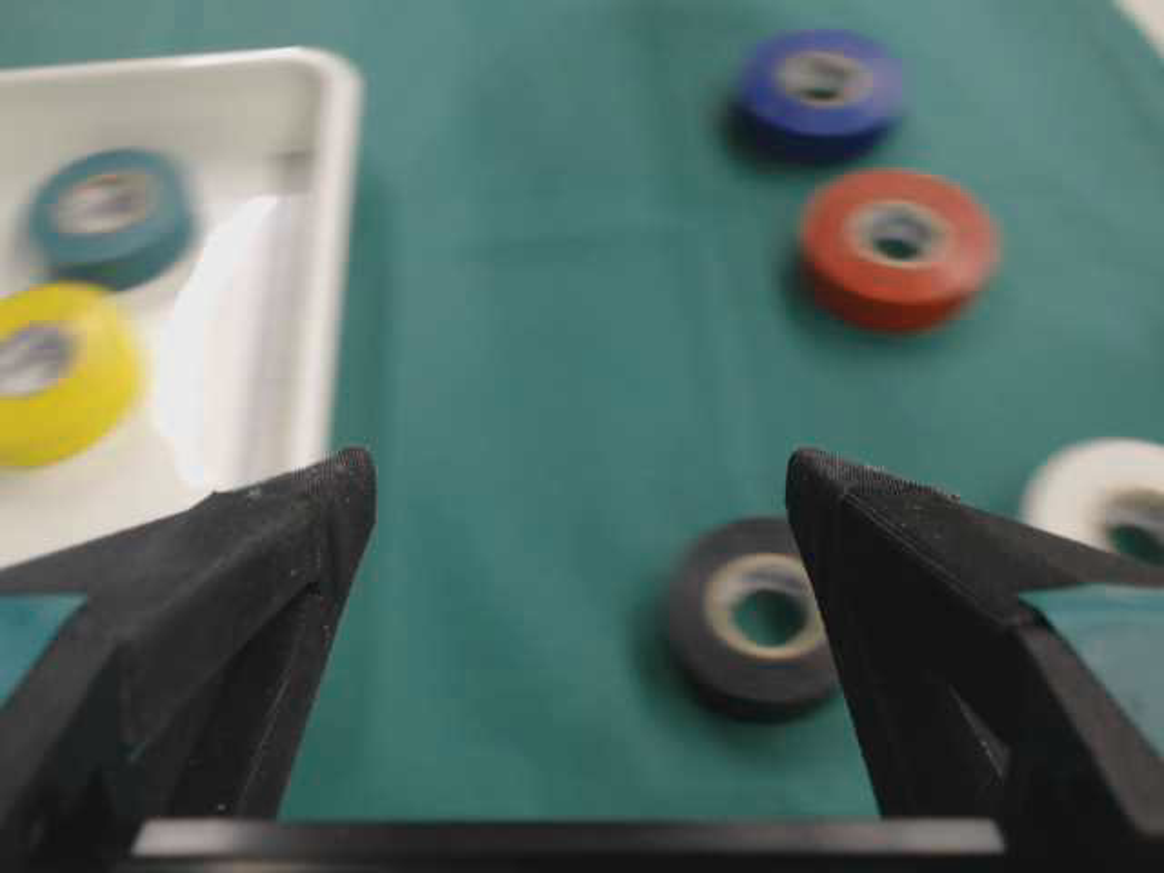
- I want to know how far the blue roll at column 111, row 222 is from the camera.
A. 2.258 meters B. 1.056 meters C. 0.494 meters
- C
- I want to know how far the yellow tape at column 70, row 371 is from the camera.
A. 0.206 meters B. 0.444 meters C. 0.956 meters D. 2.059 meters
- B
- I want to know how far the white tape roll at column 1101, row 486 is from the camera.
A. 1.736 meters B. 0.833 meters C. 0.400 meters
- C
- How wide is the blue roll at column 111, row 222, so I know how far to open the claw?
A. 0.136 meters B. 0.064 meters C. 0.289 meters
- B
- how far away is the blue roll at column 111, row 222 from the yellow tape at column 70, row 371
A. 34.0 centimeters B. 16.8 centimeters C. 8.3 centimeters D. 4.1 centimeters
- C
